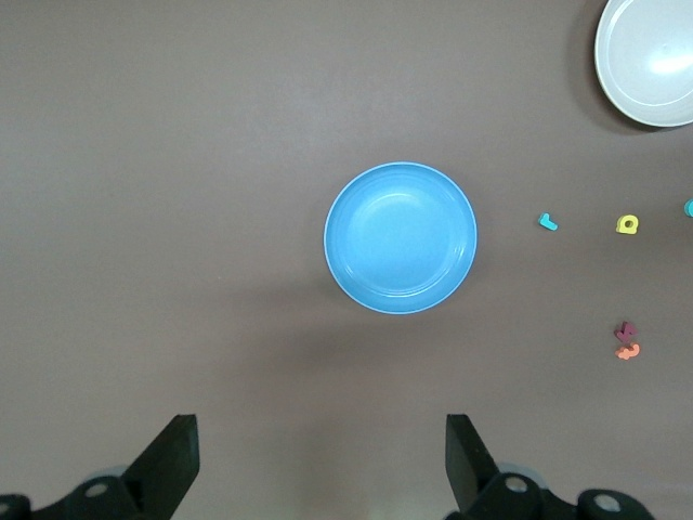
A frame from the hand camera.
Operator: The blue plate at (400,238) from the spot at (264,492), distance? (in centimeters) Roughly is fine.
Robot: Looks like 43 centimetres.
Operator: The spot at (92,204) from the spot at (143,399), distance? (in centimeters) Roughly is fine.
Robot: Looks like 28 centimetres.
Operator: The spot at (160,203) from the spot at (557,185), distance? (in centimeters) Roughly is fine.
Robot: Looks like 52 centimetres.
